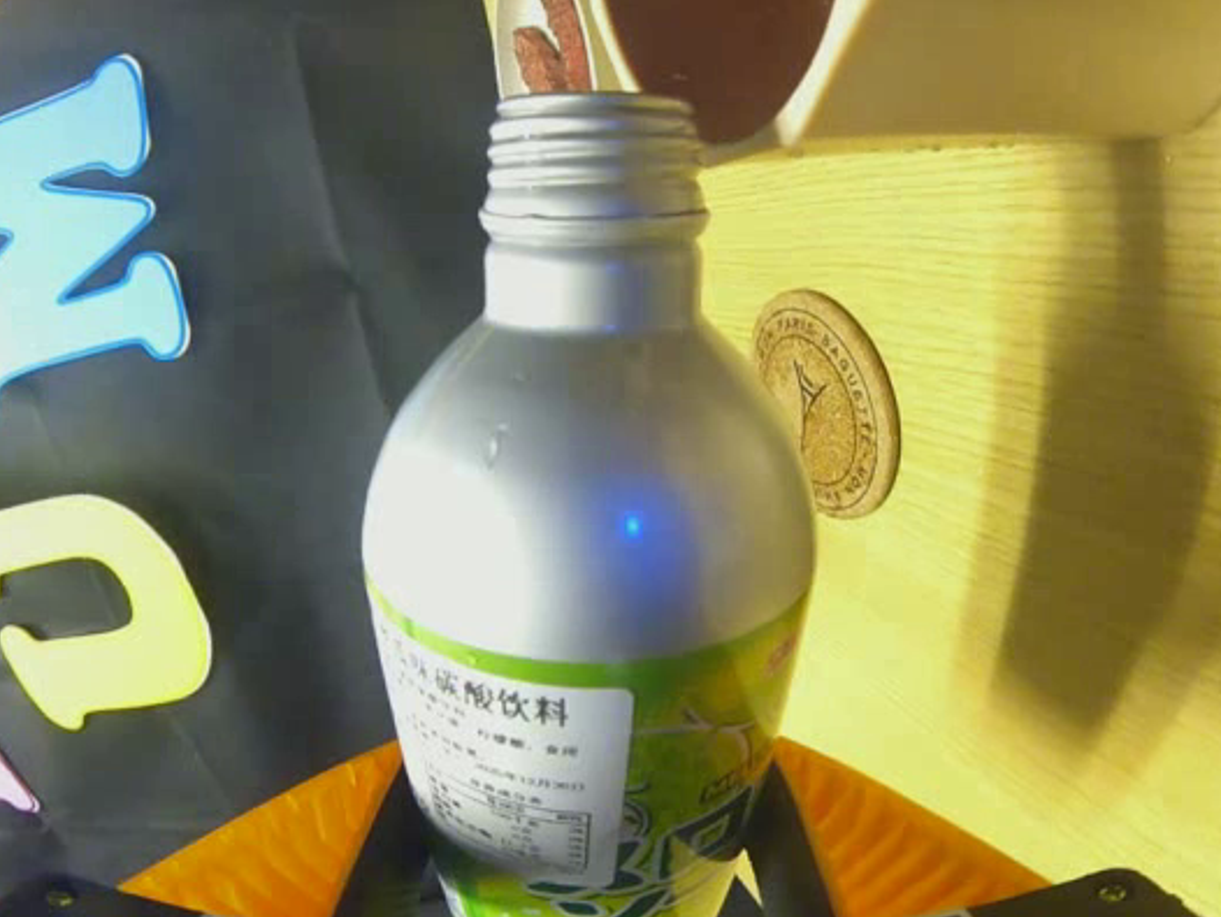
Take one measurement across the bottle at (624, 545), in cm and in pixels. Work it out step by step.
Real span ≈ 5.8 cm
Endpoints: (363, 545), (813, 545)
Span in pixels = 813 − 363 = 450 px
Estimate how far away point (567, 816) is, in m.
0.096
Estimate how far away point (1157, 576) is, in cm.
16.0
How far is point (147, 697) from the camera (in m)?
0.690
